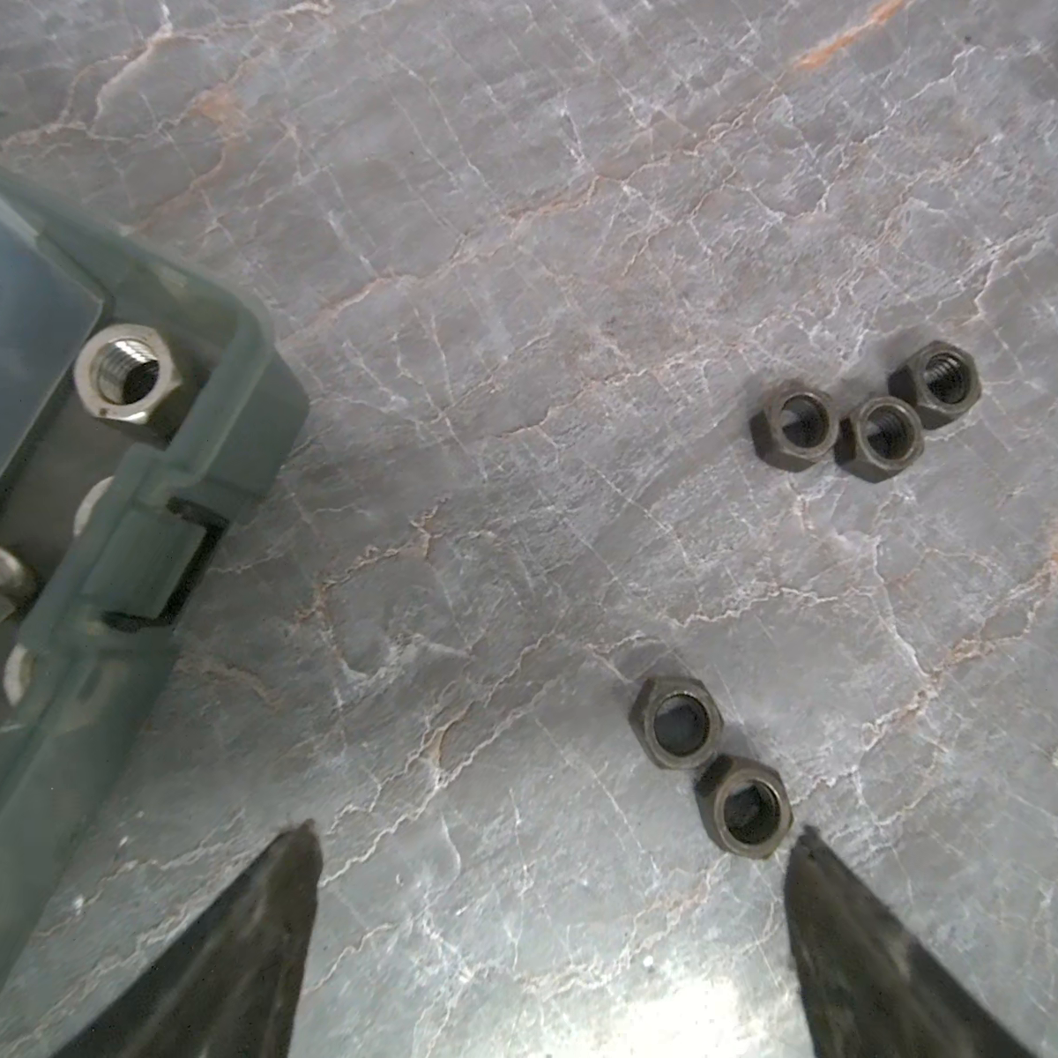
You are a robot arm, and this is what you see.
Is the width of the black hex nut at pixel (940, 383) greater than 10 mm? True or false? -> True.
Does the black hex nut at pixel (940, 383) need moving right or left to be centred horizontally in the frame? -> Left.
